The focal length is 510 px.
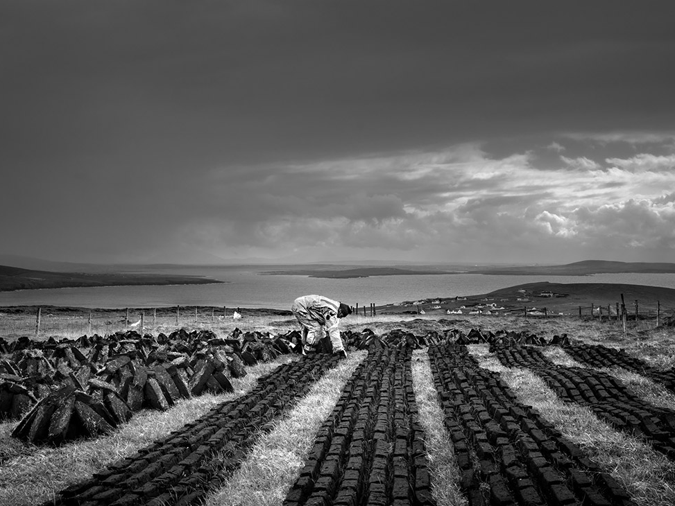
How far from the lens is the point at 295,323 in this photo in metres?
41.2

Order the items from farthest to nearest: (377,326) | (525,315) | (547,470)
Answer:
1. (525,315)
2. (377,326)
3. (547,470)

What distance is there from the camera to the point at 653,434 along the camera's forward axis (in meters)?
8.11

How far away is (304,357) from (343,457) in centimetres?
1165

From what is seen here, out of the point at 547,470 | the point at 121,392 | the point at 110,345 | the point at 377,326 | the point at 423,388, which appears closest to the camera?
the point at 547,470

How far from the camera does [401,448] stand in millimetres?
7312

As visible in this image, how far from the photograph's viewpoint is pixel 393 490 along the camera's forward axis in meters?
5.79

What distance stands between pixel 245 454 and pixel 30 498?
112 inches

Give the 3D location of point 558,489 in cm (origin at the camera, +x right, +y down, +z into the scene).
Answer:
(238, 257, 562)

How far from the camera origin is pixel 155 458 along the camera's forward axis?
276 inches

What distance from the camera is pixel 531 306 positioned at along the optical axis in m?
58.6

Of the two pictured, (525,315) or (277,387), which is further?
(525,315)

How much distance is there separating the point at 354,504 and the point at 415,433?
10.4 ft

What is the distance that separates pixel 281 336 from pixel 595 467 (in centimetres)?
1743

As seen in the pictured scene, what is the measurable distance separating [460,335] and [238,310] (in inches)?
1499

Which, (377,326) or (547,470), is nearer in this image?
(547,470)

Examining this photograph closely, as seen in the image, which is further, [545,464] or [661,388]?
[661,388]

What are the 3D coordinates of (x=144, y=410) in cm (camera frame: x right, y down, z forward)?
(-415, 340, 1084)

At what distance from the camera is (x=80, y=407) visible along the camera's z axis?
29.0ft

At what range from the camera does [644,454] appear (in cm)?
746

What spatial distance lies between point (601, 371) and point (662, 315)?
29713mm

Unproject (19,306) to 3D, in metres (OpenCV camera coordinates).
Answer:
(-40.22, 6.76, 63.28)

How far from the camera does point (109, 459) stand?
7531mm
